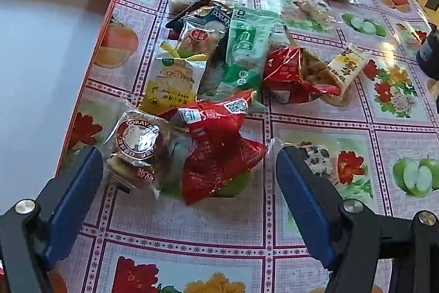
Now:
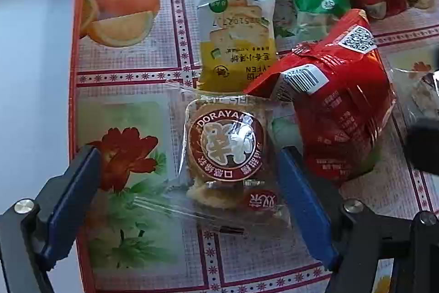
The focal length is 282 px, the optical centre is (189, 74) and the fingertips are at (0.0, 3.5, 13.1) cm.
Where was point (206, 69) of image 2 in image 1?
[146, 97]
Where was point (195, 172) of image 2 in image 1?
[114, 147]
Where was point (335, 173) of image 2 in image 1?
[197, 183]
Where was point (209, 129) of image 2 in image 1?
[131, 128]
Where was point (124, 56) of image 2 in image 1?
[101, 73]
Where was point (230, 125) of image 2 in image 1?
[143, 130]
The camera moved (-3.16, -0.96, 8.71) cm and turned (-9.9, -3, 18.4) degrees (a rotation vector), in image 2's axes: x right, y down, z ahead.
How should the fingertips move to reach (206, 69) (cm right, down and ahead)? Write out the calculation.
In image 1: (146, 97)
Lens distortion: small
With the camera's turn undone = (146, 97) rotated by (9.9, 3, -18.4) degrees = (163, 59)
Disparity in x = 163 - 206 = -43 px
Pixels from centre = 163 - 189 = -26 px
Depth = (focal length · move right - pixels from centre · move ahead) / disparity = (282 · (-3.16) - (-26) · 8.71) / (-43) = (-891.12 - (-226.46)) / (-43) = -664.66 / (-43) = 15.5 cm
Right of the camera = (x - centre x) · depth / focal length = (206 - 189) · 15.5 / 282 = 0.9 cm
Down from the camera = (y - centre y) · depth / focal length = (69 - 74) · 15.5 / 282 = -0.3 cm
From the fingertips = (right, down, depth) - fingertips = (0.9, -0.3, 15.5) - (0.0, 3.5, 13.1) = (0.9, -3.8, 2.4) cm
Between the fingers? no
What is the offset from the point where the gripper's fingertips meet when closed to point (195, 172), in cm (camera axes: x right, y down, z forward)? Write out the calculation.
In image 1: (114, 147)
Lens distortion: small
With the camera's turn undone = (114, 147) rotated by (9.9, 3, -18.4) degrees = (150, 114)
Disparity in y = 114 - 172 = -58 px
Pixels from centre = 114 - 74 = 40 px
Depth = (focal length · move down - pixels from centre · move ahead) / disparity = (282 · (-0.96) - 40 · 8.71) / (-58) = (-270.72 - 348.4) / (-58) = -619.12 / (-58) = 10.7 cm
Right of the camera ≈ 0.2 cm
Down from the camera ≈ 3.9 cm
From the fingertips = (right, down, depth) - fingertips = (0.2, 3.9, 10.7) - (0.0, 3.5, 13.1) = (0.2, 0.4, -2.4) cm
Between the fingers? yes
